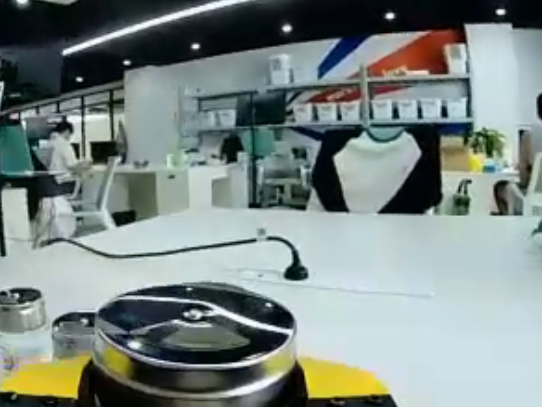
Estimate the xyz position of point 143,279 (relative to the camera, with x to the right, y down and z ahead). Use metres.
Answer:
(-0.189, 0.117, 0.563)

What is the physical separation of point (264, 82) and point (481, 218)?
4.814 metres

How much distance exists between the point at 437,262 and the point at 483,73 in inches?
182.34

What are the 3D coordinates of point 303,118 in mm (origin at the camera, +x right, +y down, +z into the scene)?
(459, -1145, 5233)

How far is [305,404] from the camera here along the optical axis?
0.277 ft

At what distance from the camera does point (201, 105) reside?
5.445 m

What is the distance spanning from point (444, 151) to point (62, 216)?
8.805 feet

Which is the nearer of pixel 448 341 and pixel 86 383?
pixel 86 383

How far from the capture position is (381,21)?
15.672ft

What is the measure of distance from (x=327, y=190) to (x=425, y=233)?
0.497 metres

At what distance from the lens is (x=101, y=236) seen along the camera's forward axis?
82.9cm

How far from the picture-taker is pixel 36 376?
0.078 metres

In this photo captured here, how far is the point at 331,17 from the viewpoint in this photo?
5011mm

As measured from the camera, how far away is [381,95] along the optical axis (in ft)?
15.729

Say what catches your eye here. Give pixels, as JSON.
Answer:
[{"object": "black cable", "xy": [197, 248]}]

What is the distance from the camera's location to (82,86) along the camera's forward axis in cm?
508.4

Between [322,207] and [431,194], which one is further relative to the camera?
[322,207]

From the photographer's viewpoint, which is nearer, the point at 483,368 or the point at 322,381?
the point at 322,381
